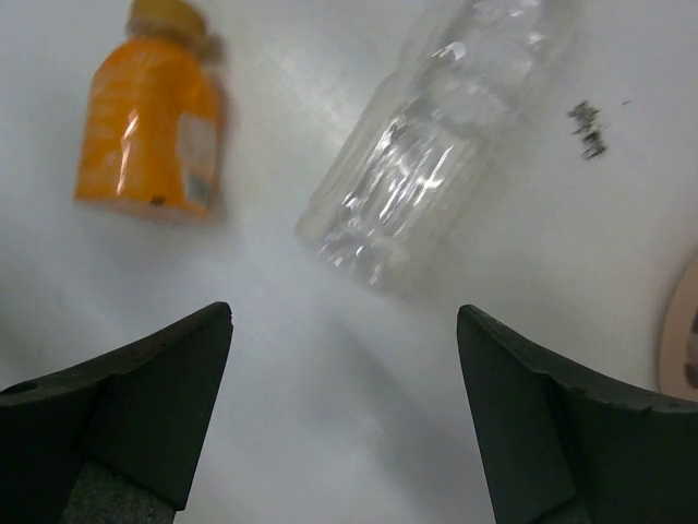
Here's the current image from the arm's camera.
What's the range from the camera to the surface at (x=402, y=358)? 242mm
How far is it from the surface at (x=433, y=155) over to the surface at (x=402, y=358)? 113mm
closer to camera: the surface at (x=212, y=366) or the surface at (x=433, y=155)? the surface at (x=212, y=366)
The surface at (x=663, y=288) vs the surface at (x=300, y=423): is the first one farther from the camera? no
